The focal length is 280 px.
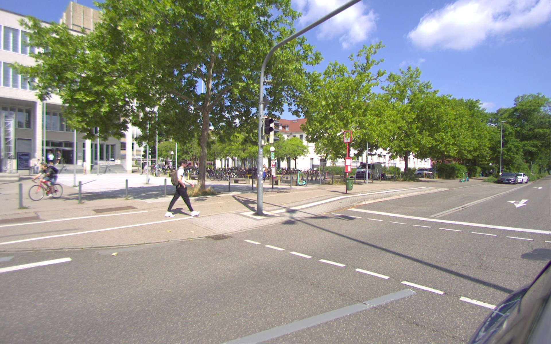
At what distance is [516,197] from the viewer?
15934mm

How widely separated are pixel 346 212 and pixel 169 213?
606cm

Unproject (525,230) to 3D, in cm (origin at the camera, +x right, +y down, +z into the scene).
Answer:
(647, 152, 726)

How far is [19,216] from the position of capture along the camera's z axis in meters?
8.15

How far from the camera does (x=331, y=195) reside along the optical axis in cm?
1329

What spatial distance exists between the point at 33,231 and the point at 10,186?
1624 cm

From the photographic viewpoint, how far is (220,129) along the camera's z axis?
59.1 ft

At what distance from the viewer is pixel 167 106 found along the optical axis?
668 inches

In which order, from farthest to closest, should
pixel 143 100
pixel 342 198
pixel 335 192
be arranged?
pixel 335 192
pixel 342 198
pixel 143 100

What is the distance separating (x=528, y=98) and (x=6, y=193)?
84910 millimetres

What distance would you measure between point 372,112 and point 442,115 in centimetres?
949

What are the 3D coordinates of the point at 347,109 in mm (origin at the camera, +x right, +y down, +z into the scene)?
(5654, -4246, 21404)

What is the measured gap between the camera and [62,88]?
9.58 metres

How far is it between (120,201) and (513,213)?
1455 cm

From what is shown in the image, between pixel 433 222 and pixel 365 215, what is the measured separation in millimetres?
2030

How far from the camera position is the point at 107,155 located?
4757cm

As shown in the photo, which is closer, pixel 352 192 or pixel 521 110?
pixel 352 192

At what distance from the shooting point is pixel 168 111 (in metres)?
17.4

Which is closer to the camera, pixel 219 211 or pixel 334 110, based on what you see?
pixel 219 211

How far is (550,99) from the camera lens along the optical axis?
61349mm

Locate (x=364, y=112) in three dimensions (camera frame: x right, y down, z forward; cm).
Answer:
(704, -407, 2153)

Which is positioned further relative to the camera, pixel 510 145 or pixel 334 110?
pixel 510 145

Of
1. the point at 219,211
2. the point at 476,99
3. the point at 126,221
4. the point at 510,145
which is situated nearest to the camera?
the point at 126,221
